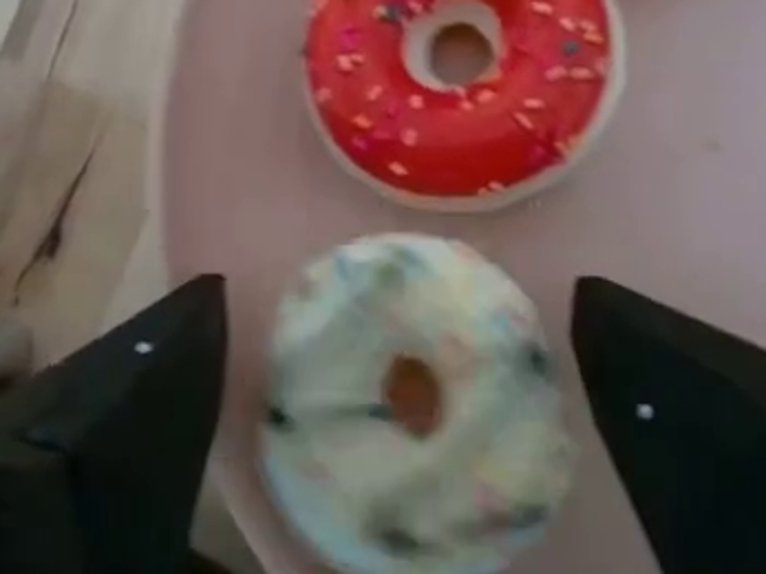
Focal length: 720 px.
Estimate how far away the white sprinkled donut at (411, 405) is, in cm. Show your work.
True size ≈ 3.9 cm
Opposite edges: (270, 406), (559, 406)
Size in the image = 559 − 270 = 289 px
Distance = focal length × true size ÷ size in the image = 720 × 3.9 ÷ 289 = 9.7 cm
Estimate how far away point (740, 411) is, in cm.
6.9
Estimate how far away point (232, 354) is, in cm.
11.2
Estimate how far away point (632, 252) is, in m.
0.112
